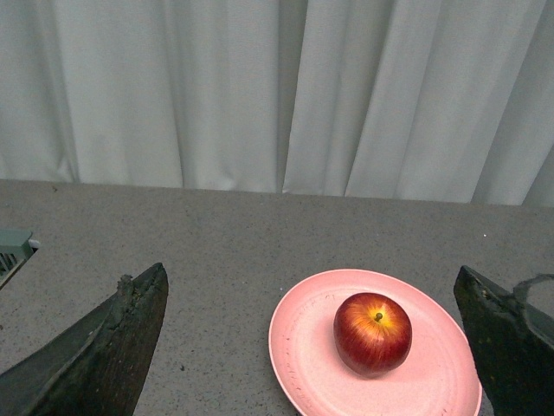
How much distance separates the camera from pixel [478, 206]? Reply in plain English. Estimated at 706 mm.
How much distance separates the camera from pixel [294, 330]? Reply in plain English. Estimated at 411 mm.
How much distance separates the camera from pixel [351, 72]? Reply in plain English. Estimated at 576 mm.
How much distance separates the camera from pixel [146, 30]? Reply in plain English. Estimated at 535 mm.
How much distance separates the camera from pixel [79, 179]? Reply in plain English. Estimated at 689 mm.
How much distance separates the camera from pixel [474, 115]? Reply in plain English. Estimated at 608 mm.
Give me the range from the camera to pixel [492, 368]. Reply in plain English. 83 mm from the camera.
